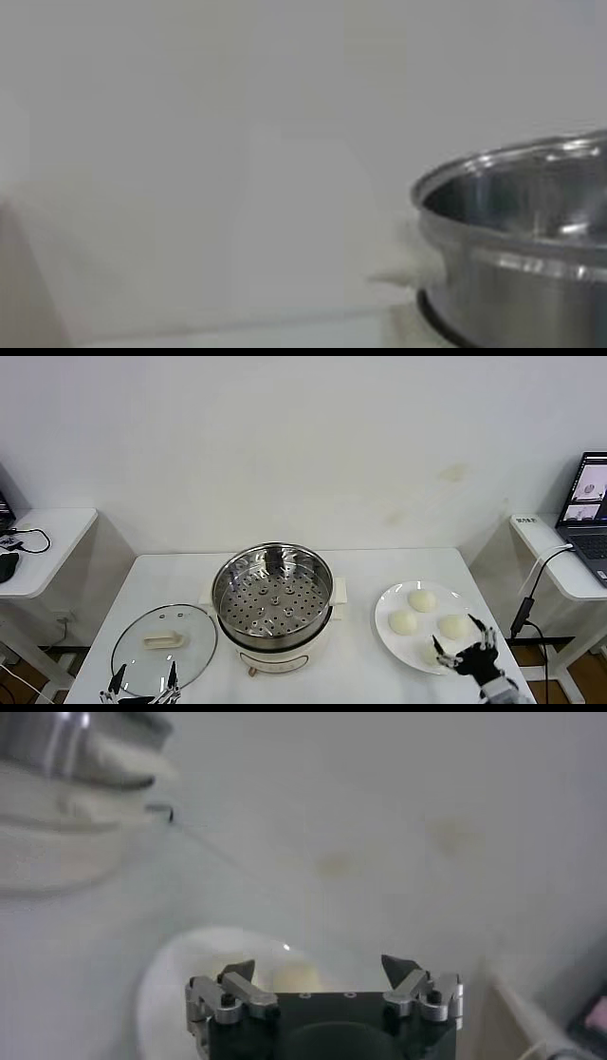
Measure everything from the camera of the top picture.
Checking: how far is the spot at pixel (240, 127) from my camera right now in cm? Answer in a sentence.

I'd say 74.8 centimetres.

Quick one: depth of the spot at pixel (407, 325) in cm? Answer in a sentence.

It's 42.6 centimetres away.

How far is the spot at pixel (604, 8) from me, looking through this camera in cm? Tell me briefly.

Approximately 70.9 centimetres.

